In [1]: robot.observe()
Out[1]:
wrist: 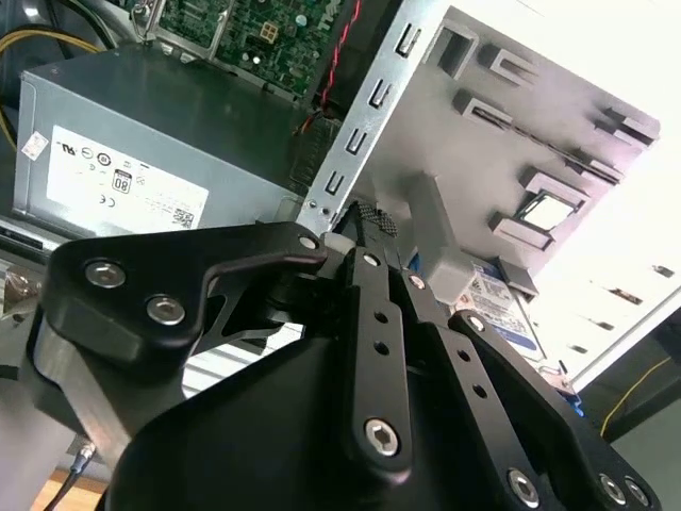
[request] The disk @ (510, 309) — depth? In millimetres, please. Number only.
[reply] 343
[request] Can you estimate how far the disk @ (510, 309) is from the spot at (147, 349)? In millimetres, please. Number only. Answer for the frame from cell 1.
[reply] 326
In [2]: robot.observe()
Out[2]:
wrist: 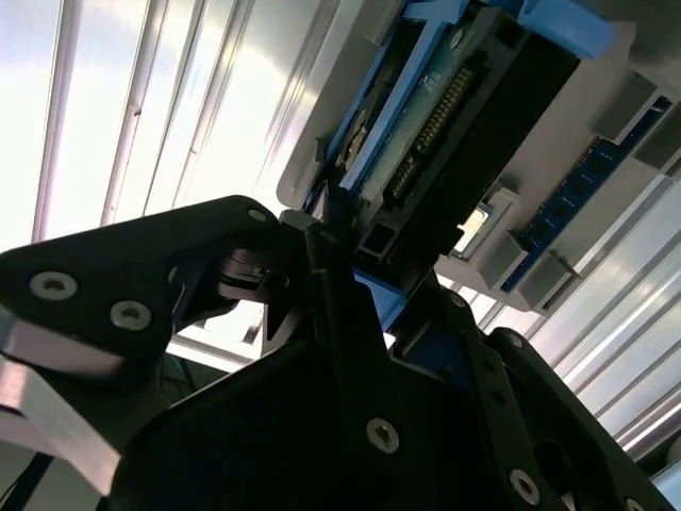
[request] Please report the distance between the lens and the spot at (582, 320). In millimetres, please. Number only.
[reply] 327
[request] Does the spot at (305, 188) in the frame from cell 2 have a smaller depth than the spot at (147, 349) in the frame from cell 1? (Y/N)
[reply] N
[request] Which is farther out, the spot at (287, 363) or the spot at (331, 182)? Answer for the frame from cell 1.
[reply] spot at (331, 182)
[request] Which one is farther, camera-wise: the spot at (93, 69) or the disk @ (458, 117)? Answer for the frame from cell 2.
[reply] spot at (93, 69)
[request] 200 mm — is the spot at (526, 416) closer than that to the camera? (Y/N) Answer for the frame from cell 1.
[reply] Y
